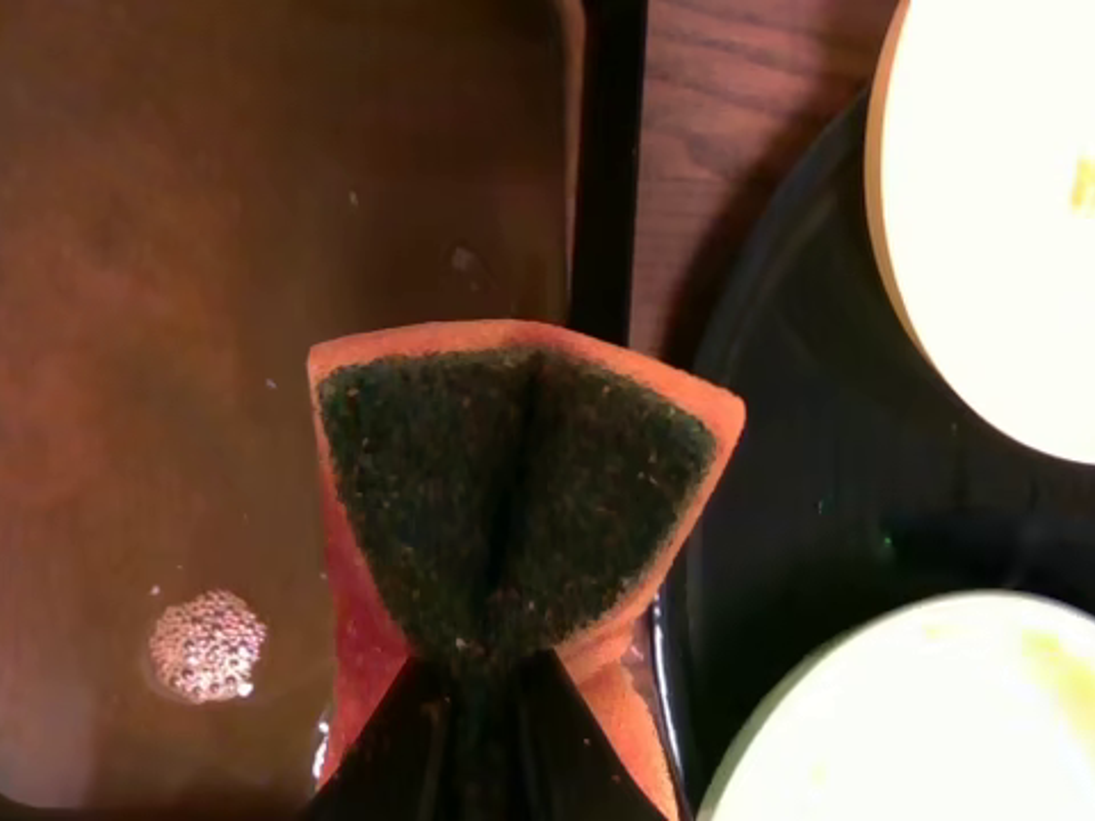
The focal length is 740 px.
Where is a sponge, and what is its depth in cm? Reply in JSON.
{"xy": [523, 445], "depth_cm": 8.6}
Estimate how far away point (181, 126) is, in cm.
19.9
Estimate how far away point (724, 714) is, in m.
0.22
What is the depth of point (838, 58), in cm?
22.1
